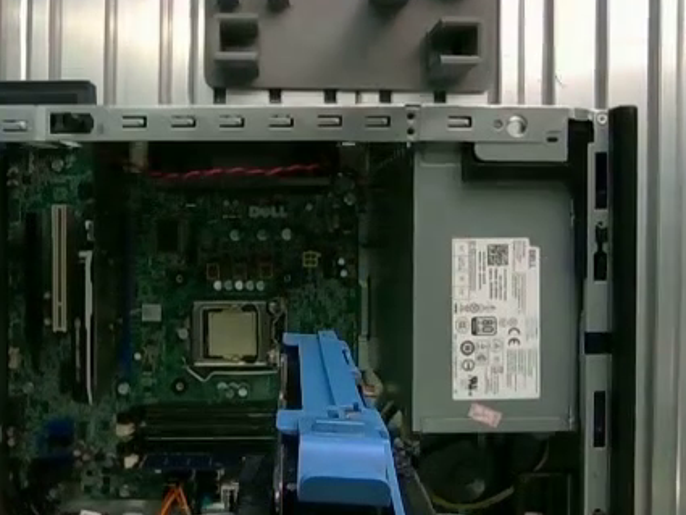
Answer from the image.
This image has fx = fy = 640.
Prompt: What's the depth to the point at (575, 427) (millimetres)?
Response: about 319 millimeters

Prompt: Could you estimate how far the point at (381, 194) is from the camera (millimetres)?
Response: about 404 millimeters

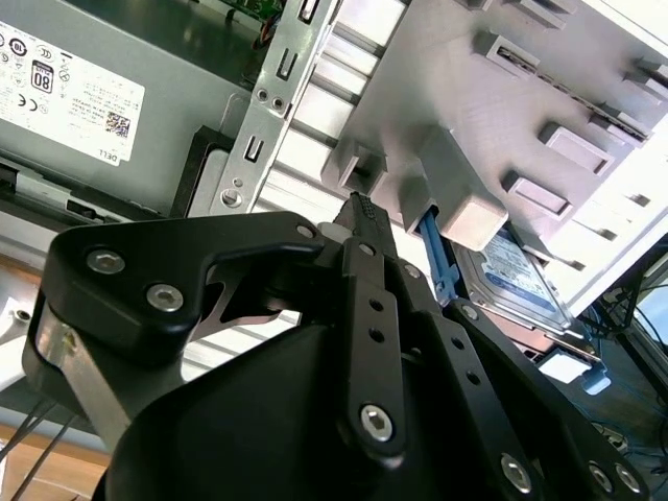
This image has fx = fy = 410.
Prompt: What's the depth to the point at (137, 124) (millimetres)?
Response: about 186 millimeters

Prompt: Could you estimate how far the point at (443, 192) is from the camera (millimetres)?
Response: about 251 millimeters

